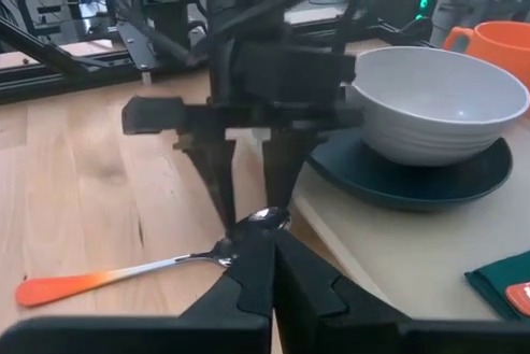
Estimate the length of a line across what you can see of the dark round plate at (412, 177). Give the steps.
True span ≈ 15.9 cm
Edges: (309, 165), (507, 178)
Span in the image = √((507 − 309)² + (178 − 165)²) = 198 px
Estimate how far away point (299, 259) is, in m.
0.082
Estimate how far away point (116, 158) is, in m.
0.360
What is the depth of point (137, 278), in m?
0.257
